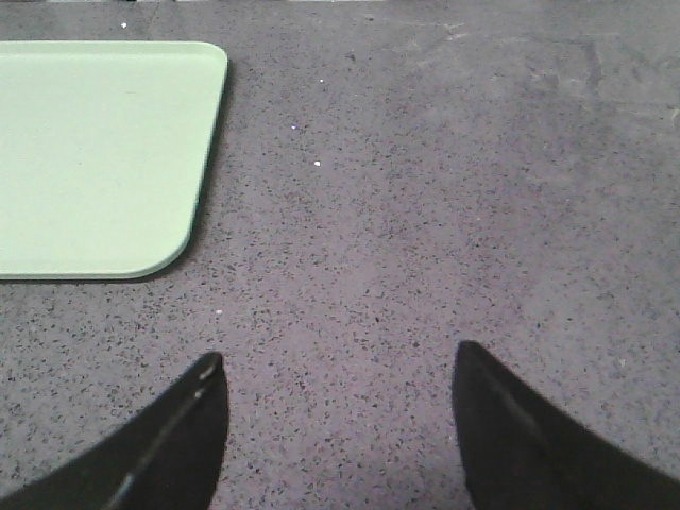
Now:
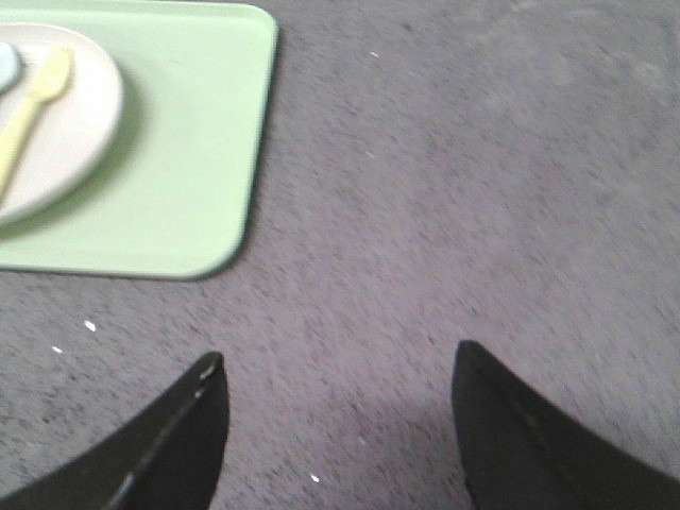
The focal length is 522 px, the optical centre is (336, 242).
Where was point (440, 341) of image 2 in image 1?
[387, 323]
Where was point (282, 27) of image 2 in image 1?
[234, 61]
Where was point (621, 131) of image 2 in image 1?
[551, 134]
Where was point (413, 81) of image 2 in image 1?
[358, 101]
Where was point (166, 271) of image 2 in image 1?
[112, 271]
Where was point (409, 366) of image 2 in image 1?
[357, 347]
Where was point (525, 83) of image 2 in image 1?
[461, 99]
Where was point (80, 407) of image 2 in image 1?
[17, 406]
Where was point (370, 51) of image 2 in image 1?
[317, 78]
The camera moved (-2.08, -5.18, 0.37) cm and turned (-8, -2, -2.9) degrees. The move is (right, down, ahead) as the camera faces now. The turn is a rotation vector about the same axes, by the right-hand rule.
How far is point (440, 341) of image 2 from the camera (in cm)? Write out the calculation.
In image 1: (387, 323)
Lens distortion: small
With the camera's turn undone = (387, 323) rotated by (8, 2, 2.9) degrees = (402, 253)
Disparity in y = 253 - 341 = -88 px
Pixels from centre = 253 - 242 = 11 px
Depth = (focal length * move down - pixels from centre * move ahead) / disparity = (522 * (-5.18) - 11 * 0.37) / (-88) = (-2703.96 - 4.07) / (-88) = -2708.03 / (-88) = 30.8 cm
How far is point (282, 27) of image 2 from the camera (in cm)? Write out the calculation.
In image 1: (234, 61)
Lens distortion: small
With the camera's turn undone = (234, 61) rotated by (8, 2, 2.9) degrees = (259, -29)
Disparity in y = -29 - 27 = -56 px
Pixels from centre = -29 - 242 = -271 px
Depth = (focal length * move down - pixels from centre * move ahead) / disparity = (522 * (-5.18) - (-271) * 0.37) / (-56) = (-2703.96 - (-100.27)) / (-56) = -2603.69 / (-56) = 46.5 cm
